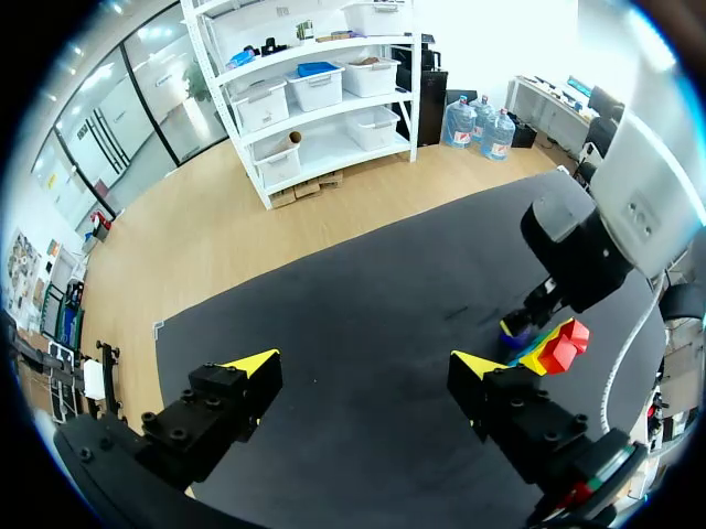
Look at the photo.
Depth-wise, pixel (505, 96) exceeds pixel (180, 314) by 1219 mm.
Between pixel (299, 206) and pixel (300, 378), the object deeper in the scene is pixel (299, 206).
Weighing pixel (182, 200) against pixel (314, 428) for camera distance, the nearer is pixel (314, 428).
